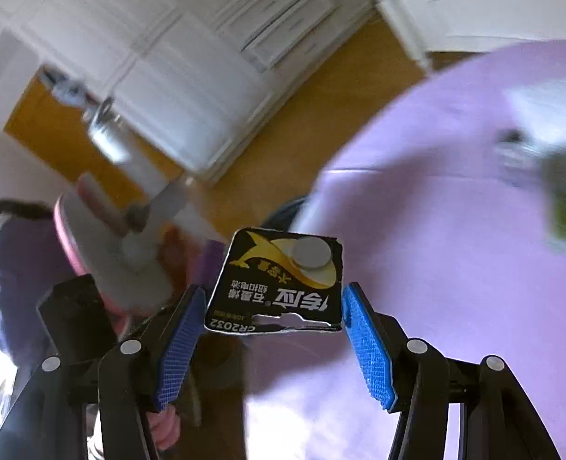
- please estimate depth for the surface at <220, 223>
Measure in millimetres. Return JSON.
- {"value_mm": 1692}
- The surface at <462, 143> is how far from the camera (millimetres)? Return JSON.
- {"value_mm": 216}
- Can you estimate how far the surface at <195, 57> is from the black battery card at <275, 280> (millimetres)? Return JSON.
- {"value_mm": 1929}
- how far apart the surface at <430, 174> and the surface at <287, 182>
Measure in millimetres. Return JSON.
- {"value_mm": 1207}
